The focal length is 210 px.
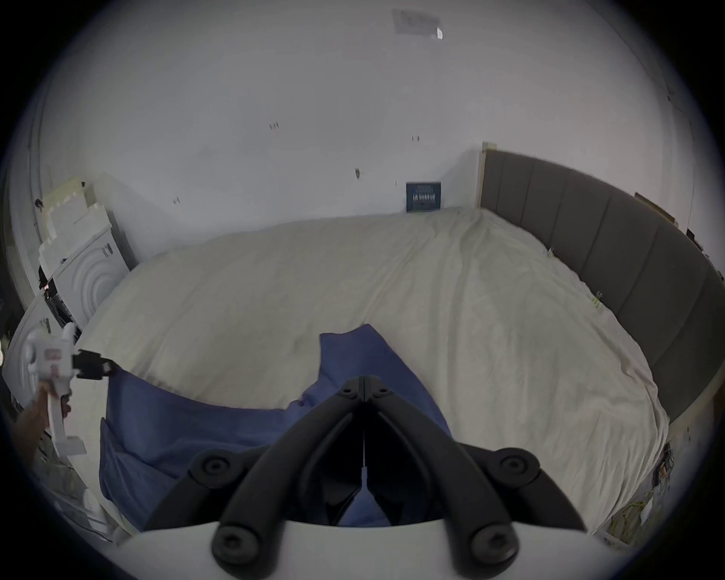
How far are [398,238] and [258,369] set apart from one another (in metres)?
0.53

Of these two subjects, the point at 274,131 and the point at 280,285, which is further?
the point at 274,131

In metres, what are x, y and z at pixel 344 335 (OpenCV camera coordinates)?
(-0.029, 0.076, 0.353)

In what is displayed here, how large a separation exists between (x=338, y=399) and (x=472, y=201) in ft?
3.86

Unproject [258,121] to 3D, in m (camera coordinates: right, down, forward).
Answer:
(-0.449, -0.731, 0.668)

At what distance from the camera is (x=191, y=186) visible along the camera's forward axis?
779mm

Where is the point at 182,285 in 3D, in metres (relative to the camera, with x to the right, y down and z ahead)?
(-0.615, -0.018, 0.566)

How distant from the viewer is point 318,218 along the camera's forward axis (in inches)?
38.53

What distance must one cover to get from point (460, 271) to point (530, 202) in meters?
0.42

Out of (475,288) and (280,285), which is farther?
(280,285)

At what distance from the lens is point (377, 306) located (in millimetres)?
418

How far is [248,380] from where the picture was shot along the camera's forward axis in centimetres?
30.6

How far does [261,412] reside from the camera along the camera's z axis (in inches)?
10.25

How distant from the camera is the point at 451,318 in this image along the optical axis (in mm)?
370

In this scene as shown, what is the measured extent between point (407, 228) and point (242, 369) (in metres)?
0.65

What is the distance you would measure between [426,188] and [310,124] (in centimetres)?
60.5

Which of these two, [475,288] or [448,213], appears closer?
[475,288]

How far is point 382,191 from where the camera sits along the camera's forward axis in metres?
0.93

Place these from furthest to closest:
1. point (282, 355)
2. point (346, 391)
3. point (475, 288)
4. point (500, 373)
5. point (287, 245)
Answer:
point (287, 245), point (475, 288), point (282, 355), point (500, 373), point (346, 391)

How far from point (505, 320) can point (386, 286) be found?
0.26 metres

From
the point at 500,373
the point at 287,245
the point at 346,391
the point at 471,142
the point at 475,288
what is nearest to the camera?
the point at 346,391

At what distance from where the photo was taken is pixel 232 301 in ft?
1.55

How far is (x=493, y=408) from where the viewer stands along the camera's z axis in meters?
0.24
